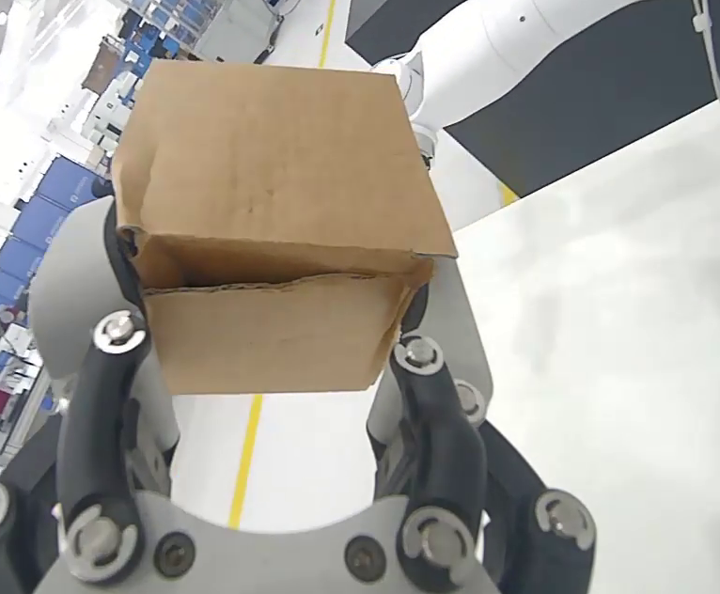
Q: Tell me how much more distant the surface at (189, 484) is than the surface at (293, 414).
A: 1.3 feet
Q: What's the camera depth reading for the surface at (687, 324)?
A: 1.9 feet
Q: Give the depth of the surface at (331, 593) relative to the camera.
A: 0.2 feet
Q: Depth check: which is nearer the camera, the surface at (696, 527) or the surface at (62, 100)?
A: The surface at (696, 527)
